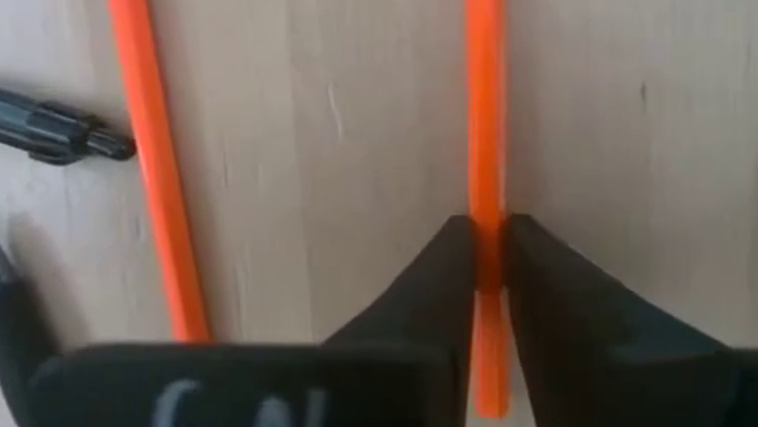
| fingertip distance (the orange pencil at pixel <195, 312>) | 2.4 inches. |
